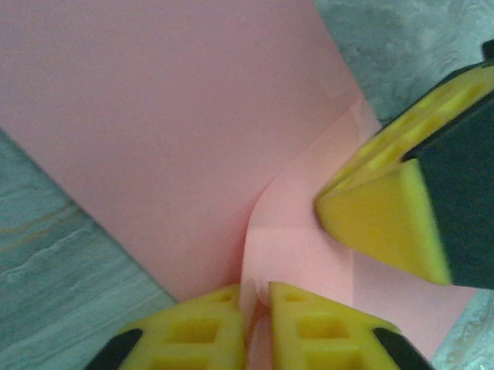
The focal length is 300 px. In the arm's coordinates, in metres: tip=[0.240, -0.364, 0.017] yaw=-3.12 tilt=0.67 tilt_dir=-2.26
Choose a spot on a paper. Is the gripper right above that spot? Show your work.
Paper: at (164, 111)
Going straight down, the gripper lands at: (255, 299)
Error right in the picture ≈ -0.028 m
Error up in the picture ≈ 0.055 m
Picture right, in the arm's axes = (cos(yaw), sin(yaw)) = (cos(-3.12), sin(-3.12)) = (-1.000, -0.022)
Picture up, in the arm's axes = (-sin(yaw), cos(yaw)) = (0.022, -1.000)
Move = error right × picture right + error up × picture up = -0.028 × (-1.000, -0.022) + 0.055 × (0.022, -1.000) = (0.029, -0.054) m
New position = tip + move = (0.240, -0.364) + (0.029, -0.054) = (0.269, -0.418) m
Distance to move = √(0.029² + (-0.054)²) = 0.061 m
Lined up (within 0.02 m)? 0.061 ≥ 0.02, so no
